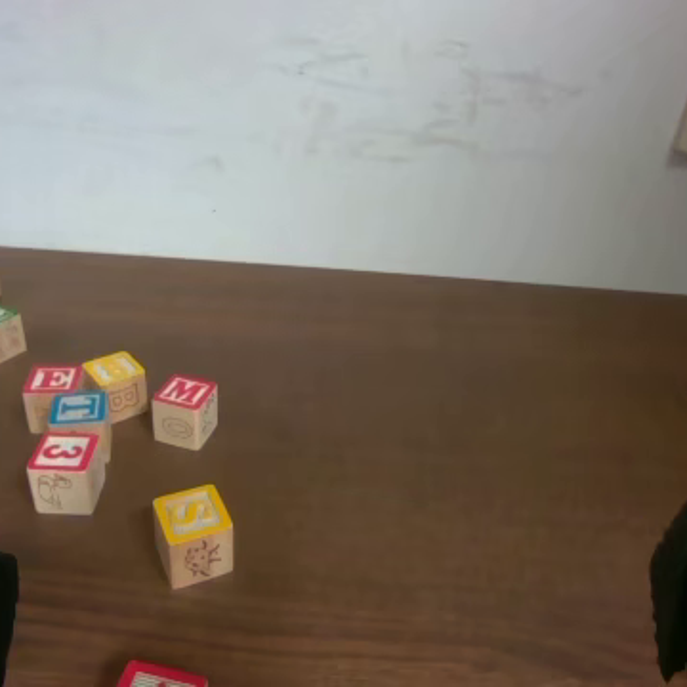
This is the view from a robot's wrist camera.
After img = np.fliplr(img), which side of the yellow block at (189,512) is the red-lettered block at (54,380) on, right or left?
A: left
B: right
B: right
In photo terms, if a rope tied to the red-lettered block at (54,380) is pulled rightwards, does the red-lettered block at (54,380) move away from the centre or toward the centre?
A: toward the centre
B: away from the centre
A: toward the centre
